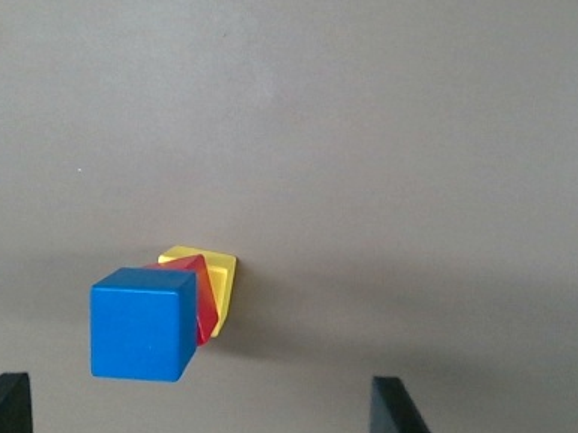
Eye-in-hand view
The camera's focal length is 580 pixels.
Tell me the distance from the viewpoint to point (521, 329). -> About 17.6 inches
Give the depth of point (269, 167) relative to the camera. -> About 17.3 inches
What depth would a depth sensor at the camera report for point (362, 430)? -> About 18.1 inches
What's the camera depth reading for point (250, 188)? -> About 17.4 inches
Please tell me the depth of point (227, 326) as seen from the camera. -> About 17.9 inches
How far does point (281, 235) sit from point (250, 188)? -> About 1.7 inches
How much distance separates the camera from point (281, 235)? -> About 17.5 inches
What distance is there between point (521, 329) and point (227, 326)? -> About 8.7 inches
